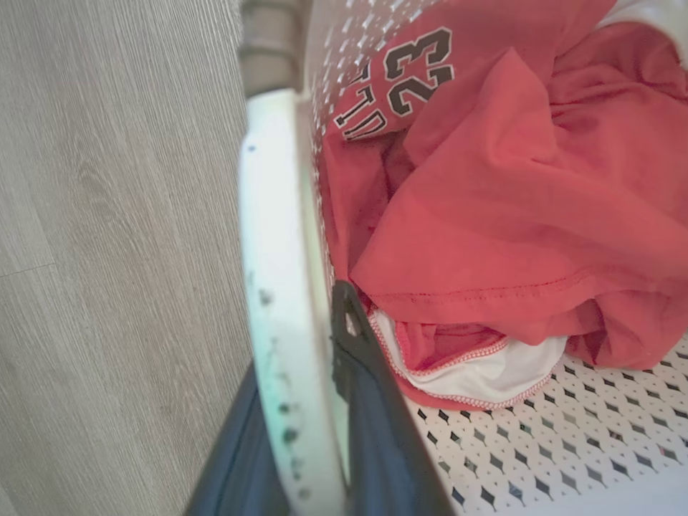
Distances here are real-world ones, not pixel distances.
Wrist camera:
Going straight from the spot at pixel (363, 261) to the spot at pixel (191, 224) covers 302 millimetres.
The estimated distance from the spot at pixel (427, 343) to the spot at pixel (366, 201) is 75 millimetres.
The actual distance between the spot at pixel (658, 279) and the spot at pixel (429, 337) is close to 99 millimetres.
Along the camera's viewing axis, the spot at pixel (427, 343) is 172 millimetres out.
